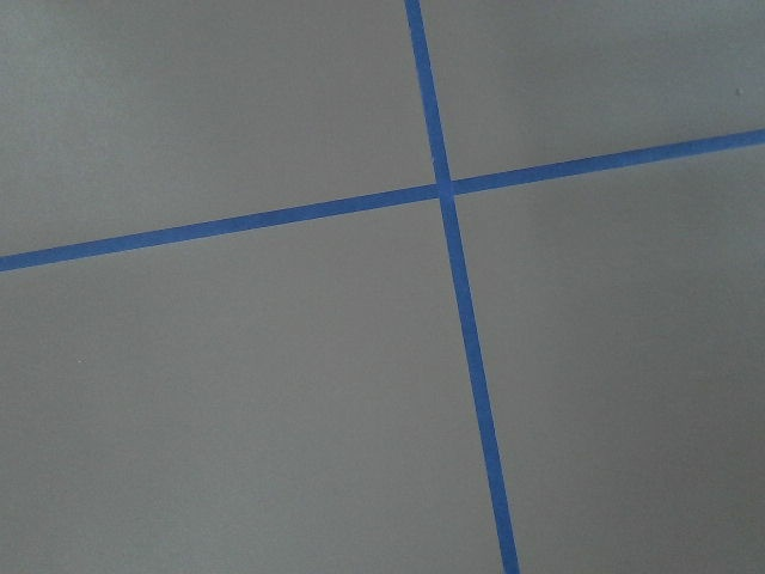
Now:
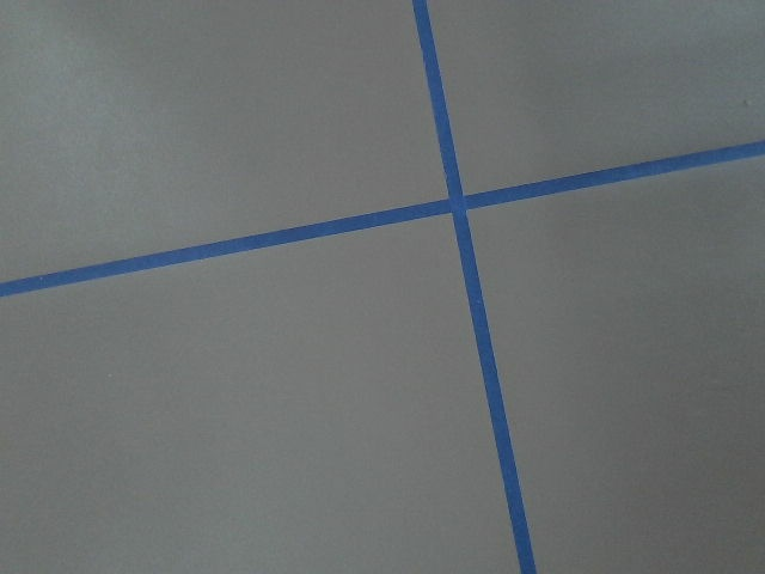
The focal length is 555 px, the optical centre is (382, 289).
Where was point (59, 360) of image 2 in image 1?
[154, 270]
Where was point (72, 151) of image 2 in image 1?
[154, 67]
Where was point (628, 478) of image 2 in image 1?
[693, 406]
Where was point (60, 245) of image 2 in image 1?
[149, 162]
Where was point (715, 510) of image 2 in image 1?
out of view
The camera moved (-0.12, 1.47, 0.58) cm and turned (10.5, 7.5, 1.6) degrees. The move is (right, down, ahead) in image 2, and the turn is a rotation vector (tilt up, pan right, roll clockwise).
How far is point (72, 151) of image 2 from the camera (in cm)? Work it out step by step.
Match in image 1: (154, 67)
Lens distortion: small
Without the rotation = (154, 67) rotated by (-10.5, -7.5, -1.6) degrees = (74, 175)
Shift in y = 175 - 151 = 24 px
Pixels from centre = 175 - 289 = -114 px
Depth = (focal length × move down - pixels from centre × move ahead) / shift = (555 × 1.47 - (-114) × 0.58) / 24 = (815.85 - (-66.12)) / 24 = 881.97 / 24 = 36.7 cm
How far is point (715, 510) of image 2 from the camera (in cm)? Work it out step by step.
Match in image 1: out of view, so can't triangulate
Estimated depth ≈ 36.2 cm
